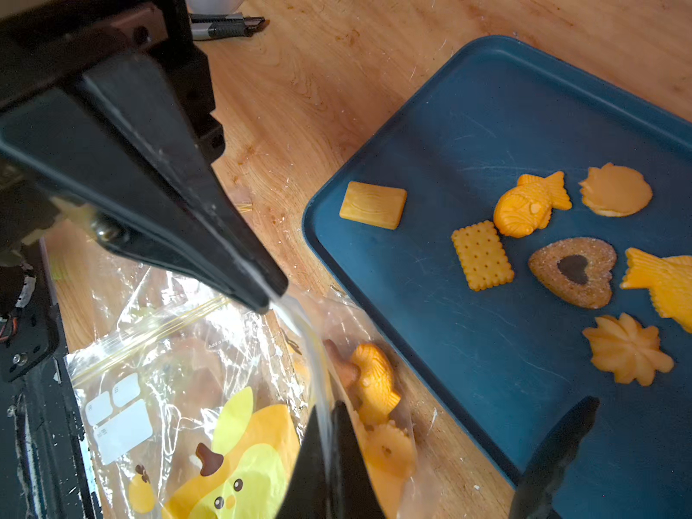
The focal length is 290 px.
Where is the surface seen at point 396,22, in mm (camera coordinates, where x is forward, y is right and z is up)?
(338, 58, 258)

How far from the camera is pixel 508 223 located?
0.771 feet

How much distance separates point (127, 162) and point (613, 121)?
0.343 m

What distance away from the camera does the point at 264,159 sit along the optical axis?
32.6 cm

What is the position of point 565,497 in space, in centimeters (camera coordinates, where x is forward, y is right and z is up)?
(20.0, 14.1, -14.3)

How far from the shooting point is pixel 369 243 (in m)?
0.271

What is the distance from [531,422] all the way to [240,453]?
22.0cm

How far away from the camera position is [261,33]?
1.259 feet

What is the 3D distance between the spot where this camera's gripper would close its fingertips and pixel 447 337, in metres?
0.165

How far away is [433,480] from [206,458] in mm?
177

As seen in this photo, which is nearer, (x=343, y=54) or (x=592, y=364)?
(x=592, y=364)

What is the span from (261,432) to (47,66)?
24.7 cm

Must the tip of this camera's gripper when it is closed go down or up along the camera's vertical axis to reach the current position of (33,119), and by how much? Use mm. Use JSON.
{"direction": "up", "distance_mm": 80}

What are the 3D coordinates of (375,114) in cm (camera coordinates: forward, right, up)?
(31.1, 3.0, 14.5)

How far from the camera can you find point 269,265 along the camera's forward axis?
0.095 m

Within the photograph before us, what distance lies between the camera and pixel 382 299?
25.6 centimetres

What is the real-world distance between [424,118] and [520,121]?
84mm

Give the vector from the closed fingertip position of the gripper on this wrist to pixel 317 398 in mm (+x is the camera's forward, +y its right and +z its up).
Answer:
(-5, -4, 8)

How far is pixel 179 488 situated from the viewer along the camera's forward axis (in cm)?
22.4

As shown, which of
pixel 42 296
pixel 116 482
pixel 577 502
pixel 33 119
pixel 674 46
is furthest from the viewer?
pixel 42 296

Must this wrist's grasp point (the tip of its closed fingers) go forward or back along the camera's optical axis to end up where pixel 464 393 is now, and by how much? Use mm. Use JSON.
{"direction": "forward", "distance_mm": 130}

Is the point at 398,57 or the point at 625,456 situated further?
the point at 398,57

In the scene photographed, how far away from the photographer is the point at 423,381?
0.227 m

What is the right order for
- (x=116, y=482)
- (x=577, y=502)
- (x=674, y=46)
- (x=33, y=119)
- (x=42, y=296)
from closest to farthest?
1. (x=33, y=119)
2. (x=577, y=502)
3. (x=116, y=482)
4. (x=674, y=46)
5. (x=42, y=296)

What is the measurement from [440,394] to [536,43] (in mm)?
323

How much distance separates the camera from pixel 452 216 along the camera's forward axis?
0.852 feet

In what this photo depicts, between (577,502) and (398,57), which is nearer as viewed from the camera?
(577,502)
